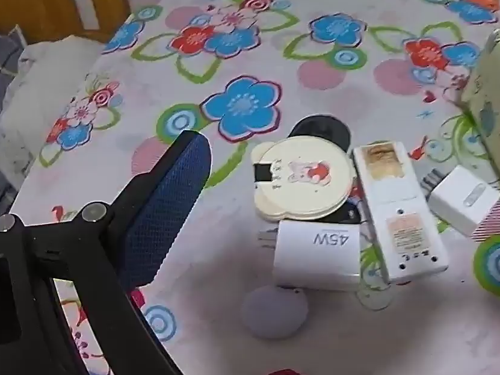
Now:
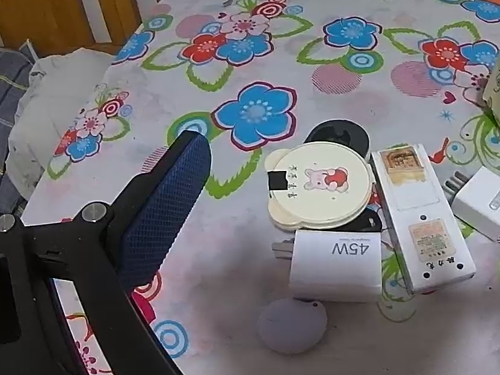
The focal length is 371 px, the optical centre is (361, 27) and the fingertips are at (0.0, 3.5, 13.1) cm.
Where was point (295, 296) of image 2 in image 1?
[278, 284]
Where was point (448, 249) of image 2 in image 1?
[423, 242]
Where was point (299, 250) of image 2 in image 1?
[282, 240]
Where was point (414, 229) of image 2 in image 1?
[391, 222]
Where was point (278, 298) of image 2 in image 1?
[262, 285]
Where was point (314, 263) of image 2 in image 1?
[296, 253]
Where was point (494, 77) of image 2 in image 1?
[474, 79]
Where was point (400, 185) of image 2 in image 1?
[380, 179]
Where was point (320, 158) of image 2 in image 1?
[304, 151]
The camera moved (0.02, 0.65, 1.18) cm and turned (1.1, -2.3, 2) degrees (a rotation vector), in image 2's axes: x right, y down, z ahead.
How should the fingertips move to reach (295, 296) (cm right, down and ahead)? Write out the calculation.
In image 1: (278, 284)
Lens distortion: too large to triangulate
Depth: about 18.4 cm
Right of the camera: about -4.1 cm
Down from the camera: about 16.8 cm
From the fingertips = (right, down, depth) - fingertips = (-4.1, 16.8, 18.4) - (0.0, 3.5, 13.1) = (-4.1, 13.3, 5.3) cm
If I closed now, would that point be between the fingertips? no
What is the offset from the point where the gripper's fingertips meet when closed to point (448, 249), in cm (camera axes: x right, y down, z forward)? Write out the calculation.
In image 1: (423, 242)
Lens distortion: too large to triangulate
Depth: about 20.7 cm
Right of the camera: about 5.7 cm
Down from the camera: about 14.5 cm
From the fingertips = (right, down, depth) - fingertips = (5.7, 14.5, 20.7) - (0.0, 3.5, 13.1) = (5.7, 11.0, 7.6) cm
If I closed now, would that point be between the fingertips? no
